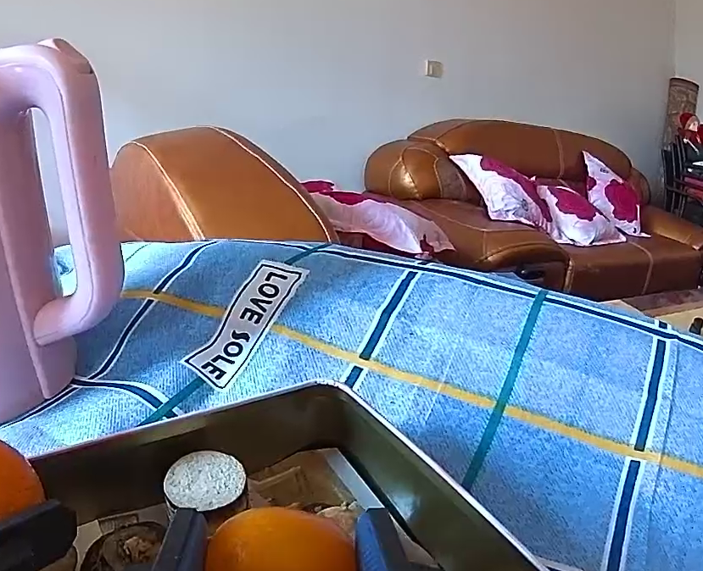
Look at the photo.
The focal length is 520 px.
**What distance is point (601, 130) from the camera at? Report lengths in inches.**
125.2

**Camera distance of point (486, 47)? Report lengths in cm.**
261.2

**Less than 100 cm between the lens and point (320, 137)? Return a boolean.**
false

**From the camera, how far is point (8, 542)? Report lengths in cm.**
9.6

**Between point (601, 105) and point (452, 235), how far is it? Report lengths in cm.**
213.0

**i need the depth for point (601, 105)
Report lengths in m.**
3.127

